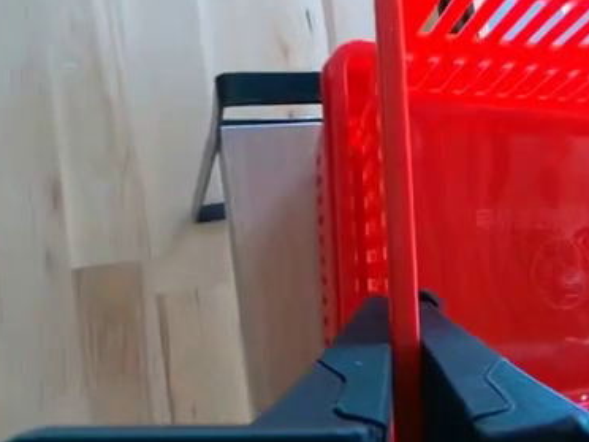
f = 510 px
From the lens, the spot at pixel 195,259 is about 0.33 metres away.
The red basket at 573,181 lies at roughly 0.19 metres from the camera.
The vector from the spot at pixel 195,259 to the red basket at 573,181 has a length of 0.22 metres.
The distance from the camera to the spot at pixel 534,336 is 0.18 metres.
